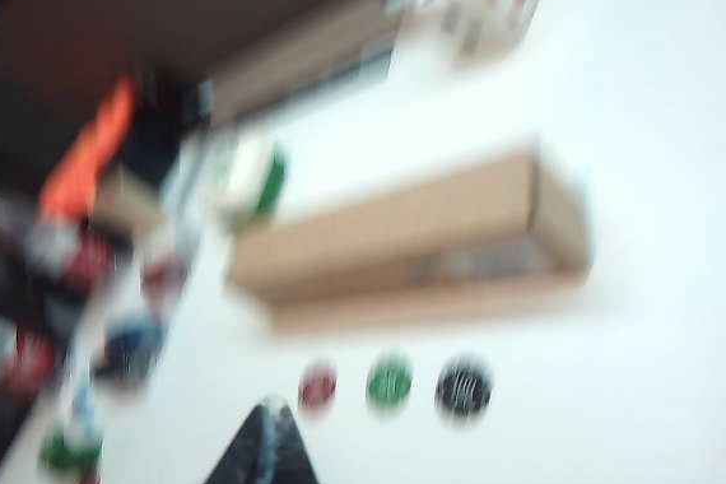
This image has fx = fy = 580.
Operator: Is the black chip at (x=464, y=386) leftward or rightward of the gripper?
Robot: Right
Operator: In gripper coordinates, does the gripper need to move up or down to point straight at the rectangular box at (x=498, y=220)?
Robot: Down
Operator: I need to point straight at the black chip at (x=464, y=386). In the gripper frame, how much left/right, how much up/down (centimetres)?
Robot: Right by 9.3 cm, down by 22.1 cm
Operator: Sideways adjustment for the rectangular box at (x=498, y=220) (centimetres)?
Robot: Right by 10.6 cm
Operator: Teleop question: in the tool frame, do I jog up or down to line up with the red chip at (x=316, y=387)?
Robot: Down
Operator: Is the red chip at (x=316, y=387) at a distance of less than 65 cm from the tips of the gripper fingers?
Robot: Yes
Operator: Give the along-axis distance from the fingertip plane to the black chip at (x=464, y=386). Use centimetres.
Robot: 18.6 cm
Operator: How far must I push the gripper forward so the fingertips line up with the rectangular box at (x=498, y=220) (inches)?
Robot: 8.6 in
